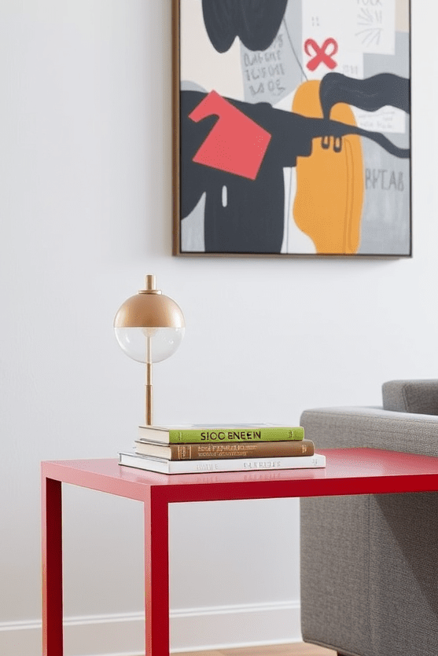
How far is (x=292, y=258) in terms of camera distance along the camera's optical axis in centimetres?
371

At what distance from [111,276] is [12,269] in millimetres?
258

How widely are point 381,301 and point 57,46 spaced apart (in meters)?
1.13

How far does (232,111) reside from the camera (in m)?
3.61

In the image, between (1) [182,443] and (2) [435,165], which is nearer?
(1) [182,443]

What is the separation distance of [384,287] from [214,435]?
1.66 m

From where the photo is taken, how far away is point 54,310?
11.4 ft

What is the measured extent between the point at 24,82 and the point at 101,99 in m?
0.20

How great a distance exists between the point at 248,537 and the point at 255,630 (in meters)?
0.25

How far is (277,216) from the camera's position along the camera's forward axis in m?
3.66

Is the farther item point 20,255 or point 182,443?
point 20,255

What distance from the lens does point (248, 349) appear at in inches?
145

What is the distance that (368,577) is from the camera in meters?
2.81

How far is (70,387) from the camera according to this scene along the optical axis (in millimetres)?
3503

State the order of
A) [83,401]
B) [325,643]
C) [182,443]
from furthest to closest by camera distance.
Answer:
1. [83,401]
2. [325,643]
3. [182,443]

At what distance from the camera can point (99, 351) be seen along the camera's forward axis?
3531mm

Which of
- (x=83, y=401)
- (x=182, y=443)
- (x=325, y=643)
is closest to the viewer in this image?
(x=182, y=443)

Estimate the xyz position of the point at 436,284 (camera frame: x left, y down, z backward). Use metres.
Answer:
(-0.63, -0.12, -3.89)

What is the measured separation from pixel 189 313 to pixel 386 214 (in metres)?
0.63

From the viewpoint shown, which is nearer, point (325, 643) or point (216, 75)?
point (325, 643)

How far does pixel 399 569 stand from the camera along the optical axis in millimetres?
2699

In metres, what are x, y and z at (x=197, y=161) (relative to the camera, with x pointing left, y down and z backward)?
(0.05, -0.43, -3.57)

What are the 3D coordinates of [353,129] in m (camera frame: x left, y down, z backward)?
(-0.37, -0.55, -3.75)
